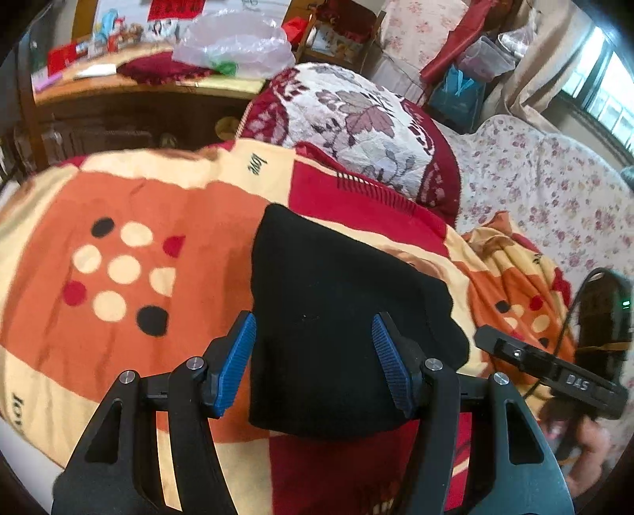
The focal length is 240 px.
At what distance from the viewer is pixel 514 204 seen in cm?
45.8

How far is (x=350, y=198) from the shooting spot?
1.200 ft

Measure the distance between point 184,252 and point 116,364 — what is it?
11.9 centimetres

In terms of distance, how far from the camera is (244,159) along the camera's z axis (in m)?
0.306

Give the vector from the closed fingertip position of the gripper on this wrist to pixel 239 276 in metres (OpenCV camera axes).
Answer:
(-0.064, -0.020, 0.072)

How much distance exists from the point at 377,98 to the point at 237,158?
41.6cm

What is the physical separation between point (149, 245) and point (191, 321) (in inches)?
3.83

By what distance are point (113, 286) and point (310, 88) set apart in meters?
0.498

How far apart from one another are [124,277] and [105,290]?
0.080 ft

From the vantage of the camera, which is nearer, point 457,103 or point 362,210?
point 362,210

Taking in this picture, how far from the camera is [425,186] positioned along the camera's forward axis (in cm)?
47.0

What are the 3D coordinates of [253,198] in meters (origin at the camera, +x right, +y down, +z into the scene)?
(-0.068, -0.068, 0.264)

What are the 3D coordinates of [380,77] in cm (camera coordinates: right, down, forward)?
(40.8, -110.9, 114.4)

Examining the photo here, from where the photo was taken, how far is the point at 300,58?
1.010 metres

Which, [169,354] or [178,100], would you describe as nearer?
[169,354]

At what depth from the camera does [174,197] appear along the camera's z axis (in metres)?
0.244

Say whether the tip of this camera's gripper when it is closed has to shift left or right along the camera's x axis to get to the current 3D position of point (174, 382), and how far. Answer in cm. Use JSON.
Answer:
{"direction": "left", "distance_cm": 4.6}

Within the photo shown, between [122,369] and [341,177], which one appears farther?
[341,177]

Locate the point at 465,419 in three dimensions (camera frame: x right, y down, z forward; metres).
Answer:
(0.189, 0.201, 0.212)

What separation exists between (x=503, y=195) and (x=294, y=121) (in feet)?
1.820

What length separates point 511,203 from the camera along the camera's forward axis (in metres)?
0.465

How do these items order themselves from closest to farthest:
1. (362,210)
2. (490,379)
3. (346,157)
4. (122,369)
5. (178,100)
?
(490,379), (122,369), (362,210), (346,157), (178,100)

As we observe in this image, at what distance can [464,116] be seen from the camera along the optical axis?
768mm

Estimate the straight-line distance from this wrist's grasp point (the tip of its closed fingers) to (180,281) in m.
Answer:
0.126

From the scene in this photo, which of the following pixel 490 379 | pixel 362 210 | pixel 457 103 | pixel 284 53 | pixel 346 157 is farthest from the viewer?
pixel 457 103

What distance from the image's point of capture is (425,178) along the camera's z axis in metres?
0.464

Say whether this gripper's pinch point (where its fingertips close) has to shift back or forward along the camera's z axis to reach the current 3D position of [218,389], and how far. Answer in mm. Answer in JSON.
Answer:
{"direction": "back", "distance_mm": 63}
